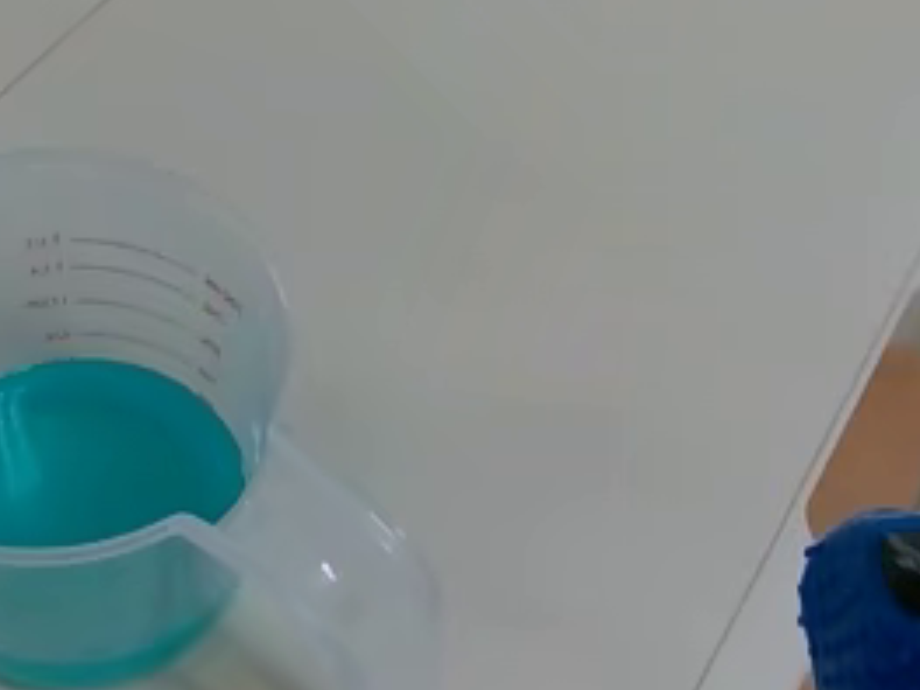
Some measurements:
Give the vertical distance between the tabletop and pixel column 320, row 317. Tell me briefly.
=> Its height is 0.0cm.
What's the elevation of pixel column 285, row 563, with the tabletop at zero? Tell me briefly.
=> It's 7.8cm up.
